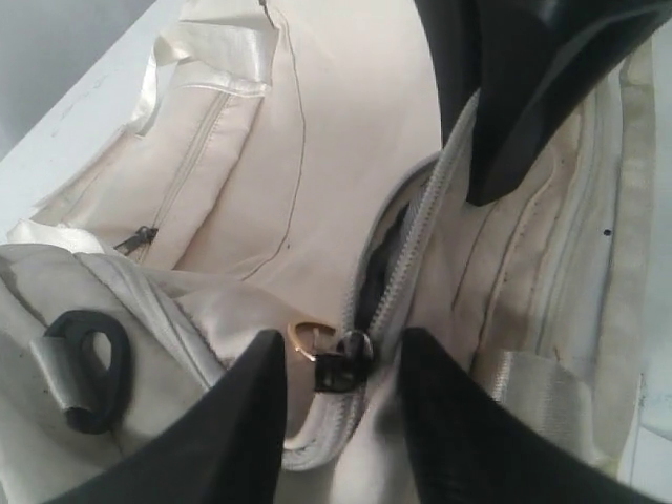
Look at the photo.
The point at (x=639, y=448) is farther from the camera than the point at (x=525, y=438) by 0.175 m.
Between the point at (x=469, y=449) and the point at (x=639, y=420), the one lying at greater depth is the point at (x=639, y=420).
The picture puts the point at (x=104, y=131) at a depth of 0.518 m.
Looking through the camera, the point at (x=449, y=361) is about 0.100 m away.
